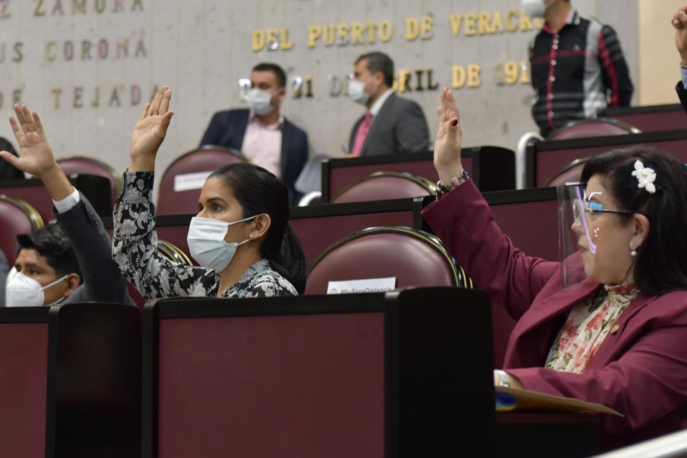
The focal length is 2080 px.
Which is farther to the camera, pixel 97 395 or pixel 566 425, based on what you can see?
pixel 97 395

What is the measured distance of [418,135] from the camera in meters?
9.97

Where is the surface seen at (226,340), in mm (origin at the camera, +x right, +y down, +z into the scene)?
(-182, 173, 3218)

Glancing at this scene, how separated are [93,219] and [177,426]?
2064 mm

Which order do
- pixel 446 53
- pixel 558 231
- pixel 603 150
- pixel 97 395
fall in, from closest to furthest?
pixel 97 395, pixel 558 231, pixel 603 150, pixel 446 53

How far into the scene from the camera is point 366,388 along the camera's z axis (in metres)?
2.94

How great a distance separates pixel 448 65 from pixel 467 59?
0.12m

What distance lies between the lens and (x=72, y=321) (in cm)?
374

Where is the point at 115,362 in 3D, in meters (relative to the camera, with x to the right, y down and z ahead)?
(-0.42, 0.25, 3.87)

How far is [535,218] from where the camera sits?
16.8 feet

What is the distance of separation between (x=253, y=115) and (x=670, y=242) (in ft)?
24.4

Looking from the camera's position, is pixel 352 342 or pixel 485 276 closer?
pixel 352 342

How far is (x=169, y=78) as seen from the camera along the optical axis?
12.8 metres

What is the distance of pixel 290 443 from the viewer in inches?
121

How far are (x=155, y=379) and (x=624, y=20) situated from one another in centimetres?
819

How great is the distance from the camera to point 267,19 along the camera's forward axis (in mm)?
12470

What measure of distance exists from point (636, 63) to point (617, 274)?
25.0 ft

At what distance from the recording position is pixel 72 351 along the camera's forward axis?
373 centimetres

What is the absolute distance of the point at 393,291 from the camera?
2875mm

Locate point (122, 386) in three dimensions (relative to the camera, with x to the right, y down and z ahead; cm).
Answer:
(-41, 29, 388)

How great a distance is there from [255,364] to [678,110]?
18.4 ft

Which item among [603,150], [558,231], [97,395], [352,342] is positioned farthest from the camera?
[603,150]

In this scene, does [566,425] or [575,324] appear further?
[575,324]
